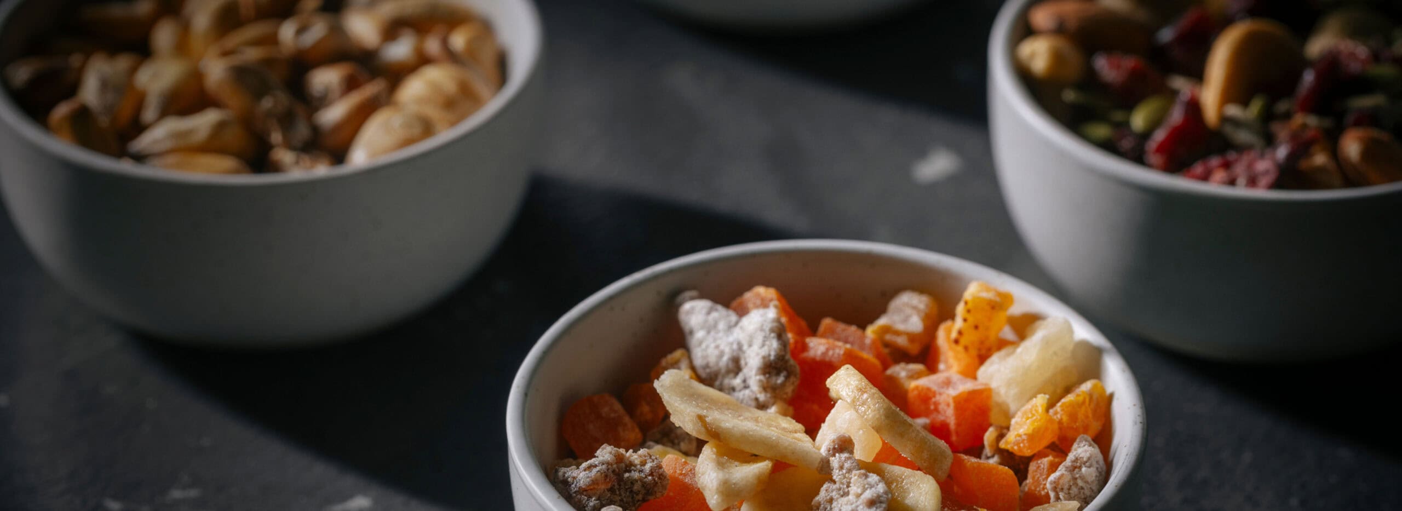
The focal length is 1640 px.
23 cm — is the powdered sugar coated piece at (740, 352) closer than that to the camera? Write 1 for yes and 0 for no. 0
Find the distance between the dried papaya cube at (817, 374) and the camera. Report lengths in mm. Its depth is about 303 mm.
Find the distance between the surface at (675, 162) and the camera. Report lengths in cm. Close to 45.2 cm.
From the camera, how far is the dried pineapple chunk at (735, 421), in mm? Maybe 272 mm.
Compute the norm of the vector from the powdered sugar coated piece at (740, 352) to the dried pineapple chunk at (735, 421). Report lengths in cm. About 2.7 cm.
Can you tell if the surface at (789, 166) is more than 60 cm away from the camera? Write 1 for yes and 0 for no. 0
